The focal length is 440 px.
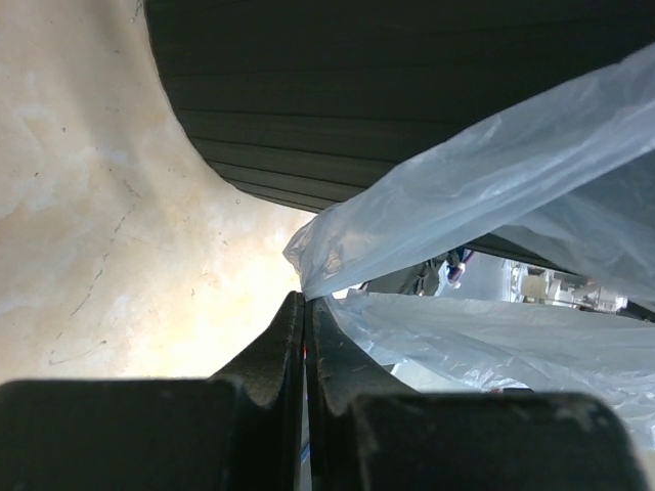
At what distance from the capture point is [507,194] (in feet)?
0.365

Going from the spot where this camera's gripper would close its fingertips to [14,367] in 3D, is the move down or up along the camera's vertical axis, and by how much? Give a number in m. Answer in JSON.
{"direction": "down", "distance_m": 0.023}

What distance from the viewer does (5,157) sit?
136 millimetres

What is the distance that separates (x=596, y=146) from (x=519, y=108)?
0.060 feet

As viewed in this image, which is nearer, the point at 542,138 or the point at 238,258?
the point at 542,138

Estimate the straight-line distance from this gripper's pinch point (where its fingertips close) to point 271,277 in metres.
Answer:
0.119

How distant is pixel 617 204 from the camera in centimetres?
12.3

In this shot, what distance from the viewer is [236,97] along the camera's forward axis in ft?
0.512

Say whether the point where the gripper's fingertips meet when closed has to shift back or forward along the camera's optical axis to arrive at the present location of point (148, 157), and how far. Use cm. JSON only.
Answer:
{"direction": "forward", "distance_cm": 3.3}

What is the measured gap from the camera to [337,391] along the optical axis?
0.073m

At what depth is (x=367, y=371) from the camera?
84mm

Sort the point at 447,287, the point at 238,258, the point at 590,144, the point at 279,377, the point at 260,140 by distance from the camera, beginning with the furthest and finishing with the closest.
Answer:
the point at 447,287 → the point at 238,258 → the point at 260,140 → the point at 590,144 → the point at 279,377

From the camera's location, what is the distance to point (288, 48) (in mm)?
132

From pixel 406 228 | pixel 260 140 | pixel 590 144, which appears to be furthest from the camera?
pixel 260 140

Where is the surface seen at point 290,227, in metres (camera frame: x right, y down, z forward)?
(-0.024, -0.011, 0.274)

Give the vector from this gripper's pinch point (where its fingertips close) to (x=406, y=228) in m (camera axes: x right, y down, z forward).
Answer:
(0.029, -0.024, -0.026)

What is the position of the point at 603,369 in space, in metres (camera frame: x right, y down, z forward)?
(0.096, 0.043, 0.158)

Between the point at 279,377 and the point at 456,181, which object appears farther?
the point at 456,181

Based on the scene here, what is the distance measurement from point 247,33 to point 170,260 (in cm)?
10.7

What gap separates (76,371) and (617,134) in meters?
0.190

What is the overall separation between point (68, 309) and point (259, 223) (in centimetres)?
11.2

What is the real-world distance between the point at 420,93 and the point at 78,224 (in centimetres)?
12.9

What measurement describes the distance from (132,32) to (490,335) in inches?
7.05

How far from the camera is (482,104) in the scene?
0.115m

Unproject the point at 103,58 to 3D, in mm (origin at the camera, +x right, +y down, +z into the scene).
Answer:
(-83, -69, 159)

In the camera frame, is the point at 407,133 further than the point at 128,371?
No

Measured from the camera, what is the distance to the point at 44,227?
0.149 m
